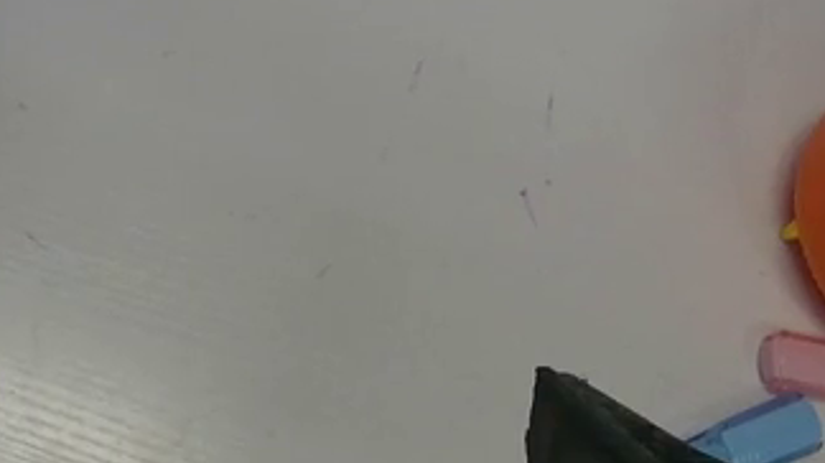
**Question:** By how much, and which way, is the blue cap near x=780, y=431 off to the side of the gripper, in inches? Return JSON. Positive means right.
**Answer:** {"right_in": 8.3}

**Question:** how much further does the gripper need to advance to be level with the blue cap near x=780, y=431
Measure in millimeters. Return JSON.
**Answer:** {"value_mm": 135}

